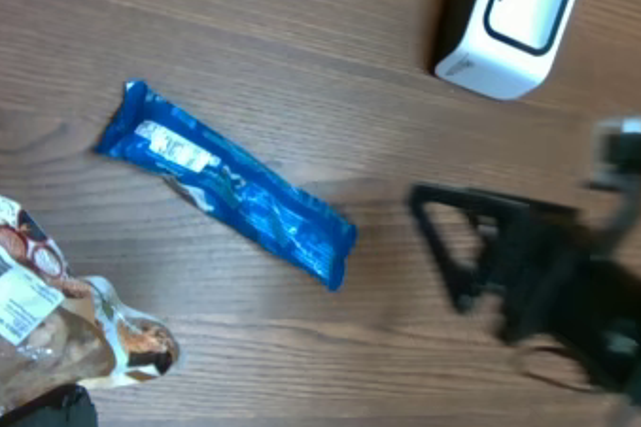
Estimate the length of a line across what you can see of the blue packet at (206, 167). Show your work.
True size ≈ 18.6 cm
Endpoints: (115, 113), (348, 251)
Size in the image = sqrt((348 - 115)^2 + (251 - 113)^2) = 271 px
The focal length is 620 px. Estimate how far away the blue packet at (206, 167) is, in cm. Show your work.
Depth = focal length * true size / size in the image = 620 * 18.6 / 271 = 42.6 cm
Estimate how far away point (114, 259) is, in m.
0.41
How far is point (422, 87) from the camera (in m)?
0.54
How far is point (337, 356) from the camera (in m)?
0.48
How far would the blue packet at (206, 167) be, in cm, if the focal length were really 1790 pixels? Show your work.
Depth = focal length * true size / size in the image = 1790 * 18.6 / 271 = 122.9 cm
